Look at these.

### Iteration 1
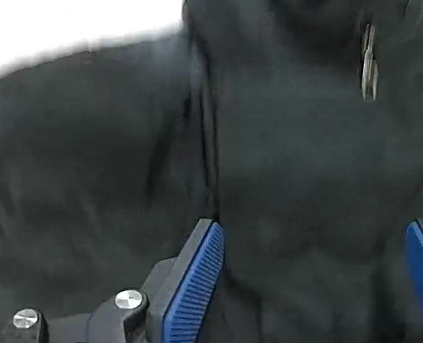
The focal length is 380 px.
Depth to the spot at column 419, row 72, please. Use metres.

0.216 m

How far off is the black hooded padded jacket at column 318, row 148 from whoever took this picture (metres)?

0.153 m


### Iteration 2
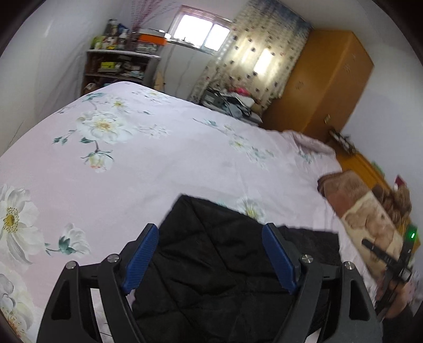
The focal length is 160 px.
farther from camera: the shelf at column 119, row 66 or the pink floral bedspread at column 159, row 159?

the shelf


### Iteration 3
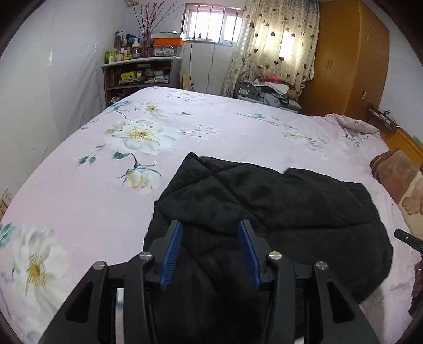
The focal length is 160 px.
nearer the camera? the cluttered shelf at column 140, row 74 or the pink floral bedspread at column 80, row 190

the pink floral bedspread

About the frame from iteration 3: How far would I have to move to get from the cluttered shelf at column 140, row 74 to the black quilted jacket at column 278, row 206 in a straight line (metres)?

1.566 m

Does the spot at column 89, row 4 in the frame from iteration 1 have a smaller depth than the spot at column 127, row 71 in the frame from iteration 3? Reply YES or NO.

YES


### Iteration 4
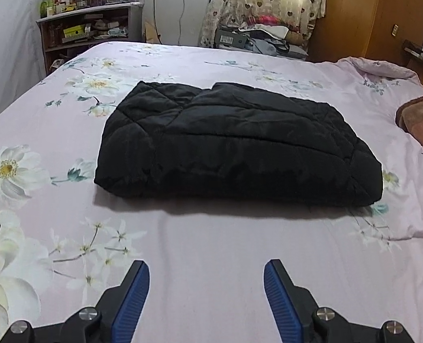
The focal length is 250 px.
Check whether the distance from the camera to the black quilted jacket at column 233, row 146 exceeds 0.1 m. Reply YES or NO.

YES

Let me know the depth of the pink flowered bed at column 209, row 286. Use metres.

0.267 m

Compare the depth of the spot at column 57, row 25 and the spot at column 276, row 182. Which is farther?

the spot at column 57, row 25

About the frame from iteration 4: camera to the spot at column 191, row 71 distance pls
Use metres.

0.812 m

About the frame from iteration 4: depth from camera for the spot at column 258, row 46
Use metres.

1.613 m

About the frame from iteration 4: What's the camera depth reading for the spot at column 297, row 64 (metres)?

1.183 m

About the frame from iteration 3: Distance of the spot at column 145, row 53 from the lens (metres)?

1.169 m

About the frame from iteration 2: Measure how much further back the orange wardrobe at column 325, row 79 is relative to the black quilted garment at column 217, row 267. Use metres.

0.793 m

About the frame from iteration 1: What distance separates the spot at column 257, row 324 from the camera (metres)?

0.127 m

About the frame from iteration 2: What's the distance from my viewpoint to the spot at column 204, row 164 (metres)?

0.527 m

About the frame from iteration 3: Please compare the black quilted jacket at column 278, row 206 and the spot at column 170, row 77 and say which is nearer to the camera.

the black quilted jacket at column 278, row 206

